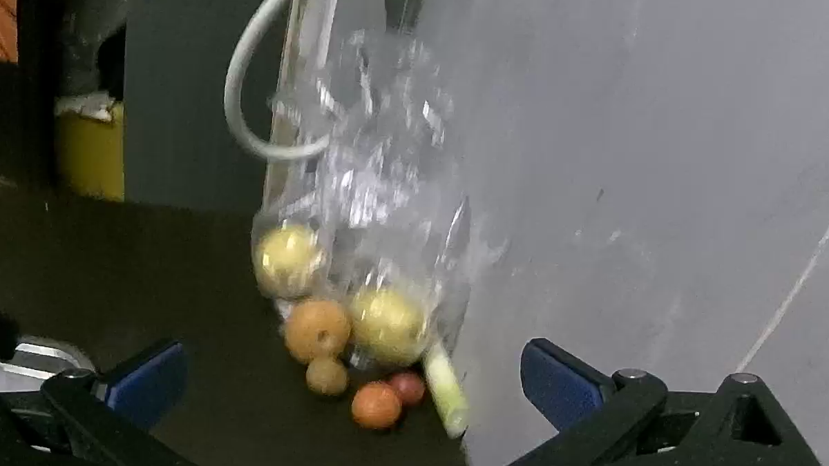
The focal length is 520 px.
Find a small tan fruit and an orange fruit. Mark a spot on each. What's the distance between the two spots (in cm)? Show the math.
Small tan fruit: pixel (326, 373), depth ≈ 33.9 cm
Orange fruit: pixel (319, 327), depth ≈ 35.6 cm
Difference in the image plane ≈ 2.9 cm
Depth difference = 35.6 − 33.9 = 1.7 cm
Straight-line distance = √(difference in the image plane² + depth difference²) = √(2.9² + 1.7²) = 3.4 cm
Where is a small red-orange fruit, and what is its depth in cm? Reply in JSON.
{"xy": [376, 404], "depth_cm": 32.3}
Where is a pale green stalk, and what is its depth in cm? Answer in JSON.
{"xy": [444, 393], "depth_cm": 34.7}
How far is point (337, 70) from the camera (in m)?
0.41
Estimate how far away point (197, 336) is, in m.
0.37
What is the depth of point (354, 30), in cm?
65.9
